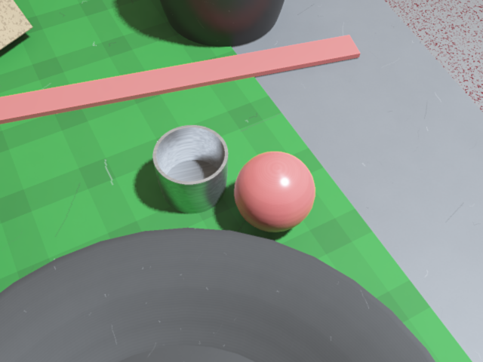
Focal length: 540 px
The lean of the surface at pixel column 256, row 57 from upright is 90°.
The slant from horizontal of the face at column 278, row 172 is 8°.
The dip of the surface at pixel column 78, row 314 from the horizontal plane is 24°.
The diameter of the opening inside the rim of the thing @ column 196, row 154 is 0.03 meters.
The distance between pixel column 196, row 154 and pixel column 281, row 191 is 0.07 meters.
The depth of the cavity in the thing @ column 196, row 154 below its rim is 0.03 meters.
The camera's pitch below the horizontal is 55°.
